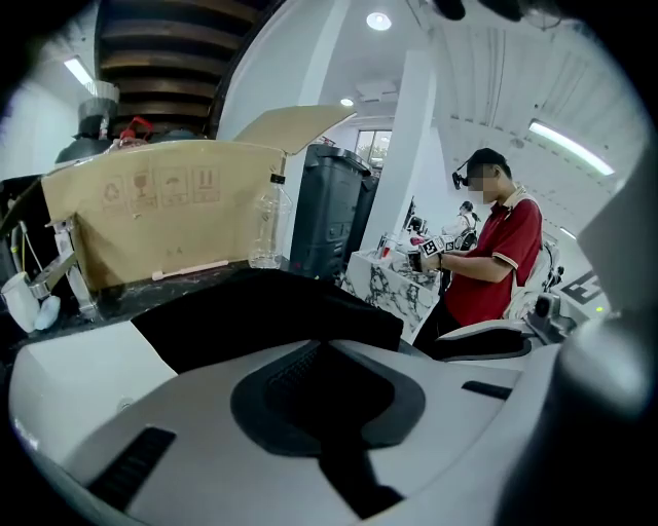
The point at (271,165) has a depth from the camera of 0.299 meters.
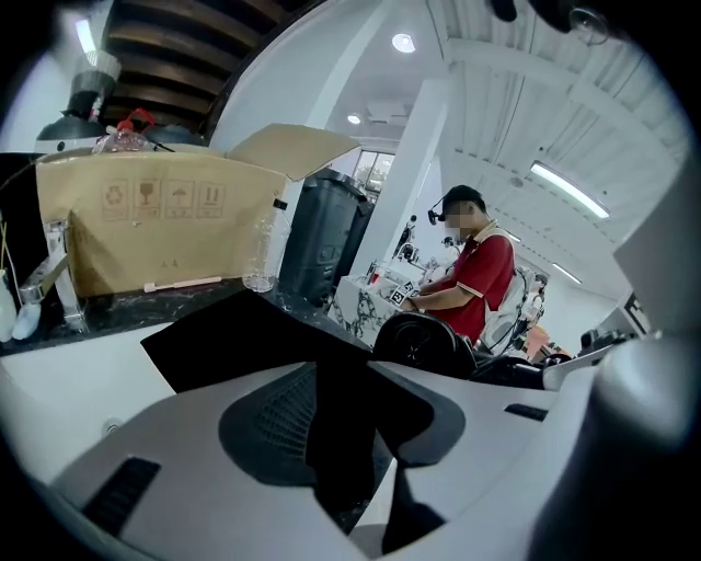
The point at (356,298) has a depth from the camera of 0.846 meters.
